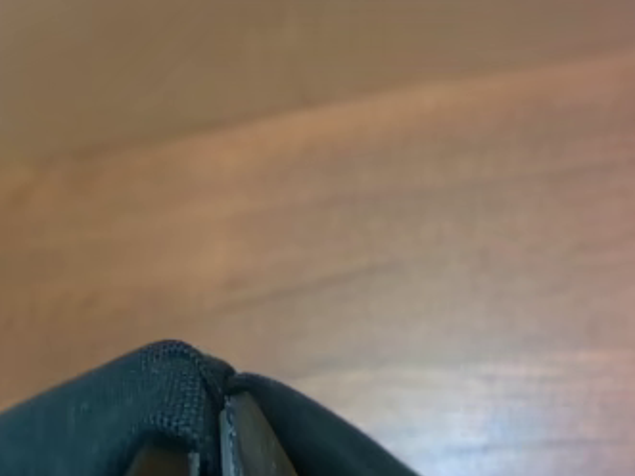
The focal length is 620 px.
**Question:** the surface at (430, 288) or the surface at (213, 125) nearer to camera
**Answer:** The surface at (430, 288) and the surface at (213, 125) differ in depth, and the closer of them is the surface at (430, 288).

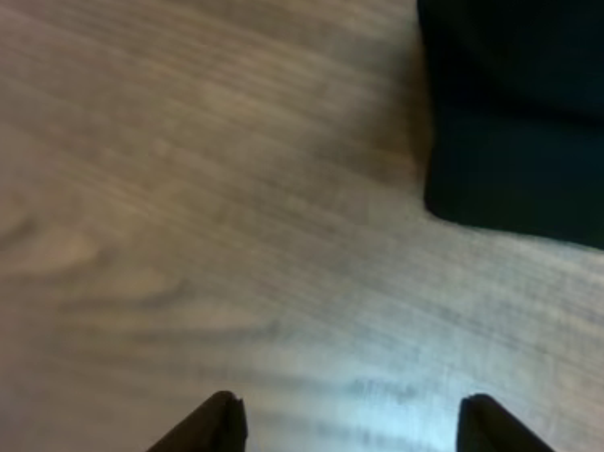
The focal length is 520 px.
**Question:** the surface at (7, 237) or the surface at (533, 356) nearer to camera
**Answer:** The surface at (7, 237) and the surface at (533, 356) differ in depth, and the closer of them is the surface at (533, 356).

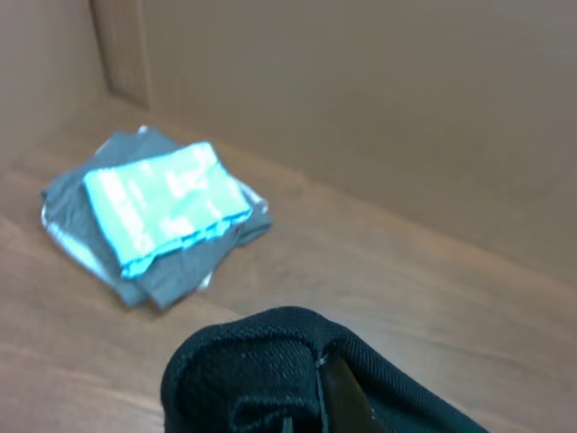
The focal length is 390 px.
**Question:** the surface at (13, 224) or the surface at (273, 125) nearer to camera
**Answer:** The surface at (13, 224) and the surface at (273, 125) differ in depth, and the closer of them is the surface at (13, 224).

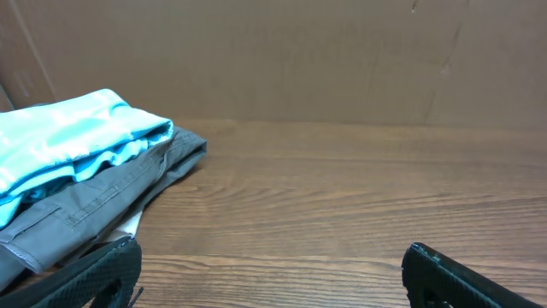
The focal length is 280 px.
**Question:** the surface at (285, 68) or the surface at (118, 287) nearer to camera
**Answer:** The surface at (285, 68) and the surface at (118, 287) differ in depth, and the closer of them is the surface at (118, 287).

